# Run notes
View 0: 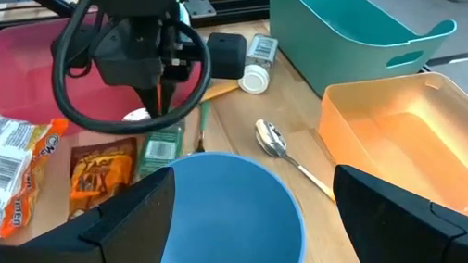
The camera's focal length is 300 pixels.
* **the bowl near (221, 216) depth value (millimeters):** 310
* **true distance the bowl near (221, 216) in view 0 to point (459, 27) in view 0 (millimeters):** 2964
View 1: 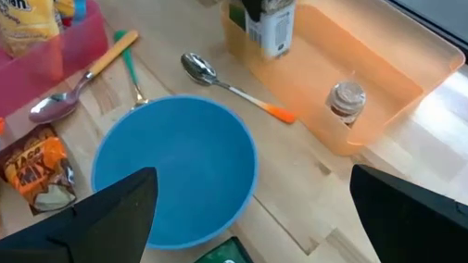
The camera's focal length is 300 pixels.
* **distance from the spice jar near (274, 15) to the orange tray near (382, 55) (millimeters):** 205
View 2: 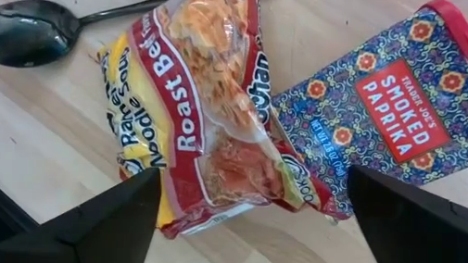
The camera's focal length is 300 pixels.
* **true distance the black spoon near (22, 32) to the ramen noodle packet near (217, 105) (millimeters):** 156
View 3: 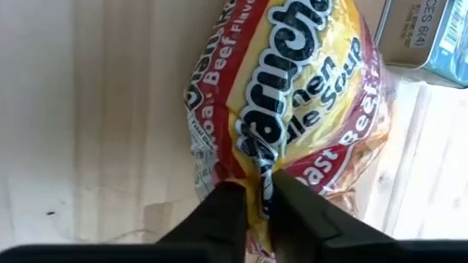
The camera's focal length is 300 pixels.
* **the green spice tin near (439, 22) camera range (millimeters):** 157
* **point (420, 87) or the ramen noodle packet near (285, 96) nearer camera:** ramen noodle packet near (285, 96)
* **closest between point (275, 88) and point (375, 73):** point (275, 88)
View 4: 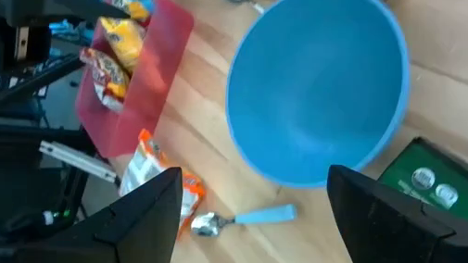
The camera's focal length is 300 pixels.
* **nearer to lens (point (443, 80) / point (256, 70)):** point (443, 80)
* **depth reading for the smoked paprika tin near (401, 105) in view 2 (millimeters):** 120
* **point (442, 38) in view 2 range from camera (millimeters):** 114
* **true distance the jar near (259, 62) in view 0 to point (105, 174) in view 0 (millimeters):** 267
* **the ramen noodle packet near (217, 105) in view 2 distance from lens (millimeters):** 125
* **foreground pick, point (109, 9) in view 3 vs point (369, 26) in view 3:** point (109, 9) in view 3
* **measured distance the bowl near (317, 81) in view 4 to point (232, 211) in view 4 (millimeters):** 177
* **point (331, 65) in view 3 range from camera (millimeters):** 102
